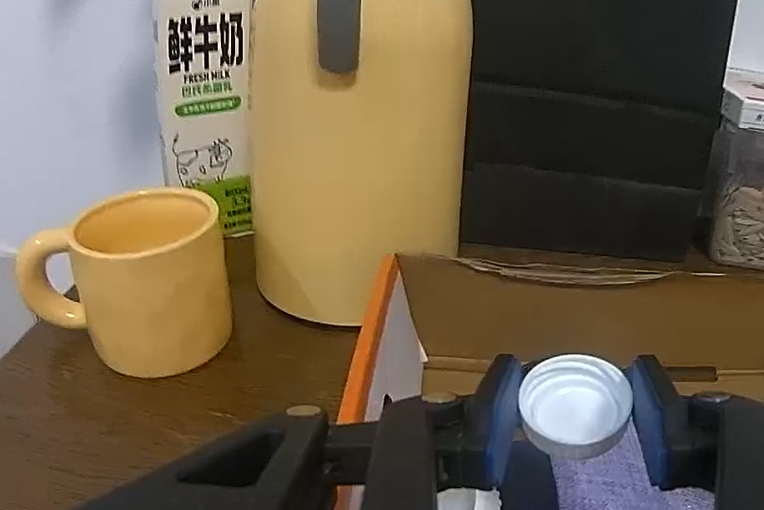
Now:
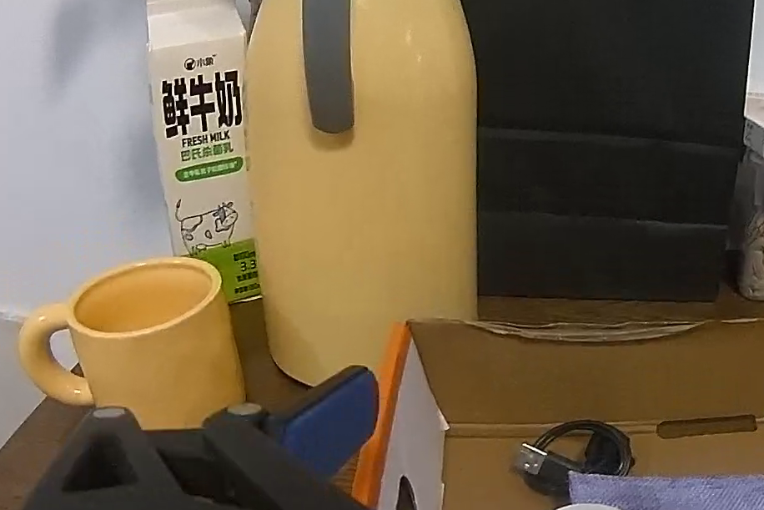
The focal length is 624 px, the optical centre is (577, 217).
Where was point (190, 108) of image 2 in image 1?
[194, 46]
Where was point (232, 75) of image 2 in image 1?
[236, 17]
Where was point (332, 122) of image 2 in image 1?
[339, 63]
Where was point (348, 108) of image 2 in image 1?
[354, 52]
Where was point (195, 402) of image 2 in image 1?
[189, 326]
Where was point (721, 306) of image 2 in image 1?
[689, 265]
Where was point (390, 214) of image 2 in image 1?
[385, 153]
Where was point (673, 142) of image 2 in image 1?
[654, 107]
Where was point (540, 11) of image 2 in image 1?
out of view
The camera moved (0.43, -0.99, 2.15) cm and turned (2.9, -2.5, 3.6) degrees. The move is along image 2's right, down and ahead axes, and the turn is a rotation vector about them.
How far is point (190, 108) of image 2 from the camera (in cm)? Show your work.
In image 1: (194, 46)
Lens distortion: too large to triangulate
Depth by eye ≈ 35.8 cm
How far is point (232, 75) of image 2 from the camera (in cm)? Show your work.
In image 1: (236, 17)
Lens distortion: too large to triangulate
Depth by eye ≈ 37.1 cm
